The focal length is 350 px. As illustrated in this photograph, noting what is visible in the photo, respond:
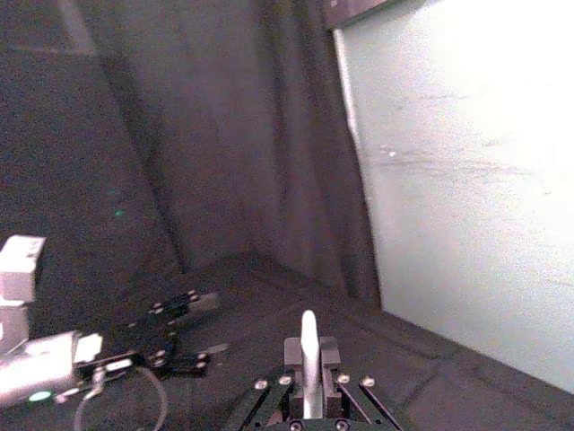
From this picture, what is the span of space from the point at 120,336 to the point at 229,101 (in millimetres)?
557

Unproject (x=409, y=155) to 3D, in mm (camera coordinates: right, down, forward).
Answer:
(263, -129, 756)

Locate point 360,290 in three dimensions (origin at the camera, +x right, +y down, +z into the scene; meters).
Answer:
(0.204, 0.207, 0.981)

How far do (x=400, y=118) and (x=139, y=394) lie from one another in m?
0.68

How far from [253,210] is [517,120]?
567mm

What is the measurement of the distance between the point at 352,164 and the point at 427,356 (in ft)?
1.66

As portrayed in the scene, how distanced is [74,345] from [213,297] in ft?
0.51

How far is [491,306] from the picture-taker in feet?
2.39

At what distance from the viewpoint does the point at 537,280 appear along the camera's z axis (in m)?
0.63

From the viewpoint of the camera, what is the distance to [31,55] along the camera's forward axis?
2.040 feet

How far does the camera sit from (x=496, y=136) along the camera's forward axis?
1.959ft

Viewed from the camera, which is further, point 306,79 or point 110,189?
point 306,79

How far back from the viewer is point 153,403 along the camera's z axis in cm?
45.4

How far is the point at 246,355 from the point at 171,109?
51.3 cm

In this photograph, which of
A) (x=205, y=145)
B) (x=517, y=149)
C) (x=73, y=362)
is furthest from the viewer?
(x=205, y=145)

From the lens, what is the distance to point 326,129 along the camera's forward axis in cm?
83.1

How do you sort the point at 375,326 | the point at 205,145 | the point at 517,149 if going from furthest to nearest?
the point at 205,145 → the point at 517,149 → the point at 375,326

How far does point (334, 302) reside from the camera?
0.59 meters

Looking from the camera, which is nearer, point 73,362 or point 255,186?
point 73,362

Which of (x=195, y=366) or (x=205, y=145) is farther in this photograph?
(x=205, y=145)

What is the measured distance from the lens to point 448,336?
851 millimetres

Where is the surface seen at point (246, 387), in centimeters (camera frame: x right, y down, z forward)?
(-5.4, 23.1, 47.3)

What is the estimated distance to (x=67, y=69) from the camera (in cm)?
64.8
